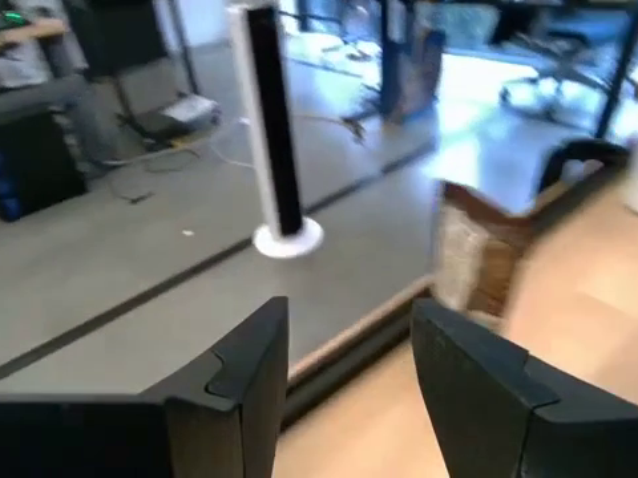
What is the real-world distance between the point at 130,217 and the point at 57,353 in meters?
0.879

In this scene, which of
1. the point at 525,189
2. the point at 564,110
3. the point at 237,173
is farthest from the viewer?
the point at 564,110

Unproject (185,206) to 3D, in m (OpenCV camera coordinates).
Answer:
(-0.692, -0.167, 2.193)

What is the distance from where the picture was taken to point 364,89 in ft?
10.991

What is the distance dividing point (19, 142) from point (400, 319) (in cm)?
251.5

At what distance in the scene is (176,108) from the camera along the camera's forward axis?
9.938ft

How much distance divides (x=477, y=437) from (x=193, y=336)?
1515 millimetres

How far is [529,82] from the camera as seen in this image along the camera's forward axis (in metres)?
3.063

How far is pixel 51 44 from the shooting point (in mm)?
2680

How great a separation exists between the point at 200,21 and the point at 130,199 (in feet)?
9.586

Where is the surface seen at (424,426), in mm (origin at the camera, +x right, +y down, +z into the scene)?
(66, 118, 270)

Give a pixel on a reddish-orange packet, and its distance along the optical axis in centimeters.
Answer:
[476,256], 25.7 centimeters

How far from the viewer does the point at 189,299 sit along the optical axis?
1632 mm

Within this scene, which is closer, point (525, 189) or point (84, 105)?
point (525, 189)

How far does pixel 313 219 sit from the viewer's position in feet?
6.635

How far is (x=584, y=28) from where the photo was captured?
250.1cm

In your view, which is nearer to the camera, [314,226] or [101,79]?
[314,226]

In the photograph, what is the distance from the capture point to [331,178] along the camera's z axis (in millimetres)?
2316
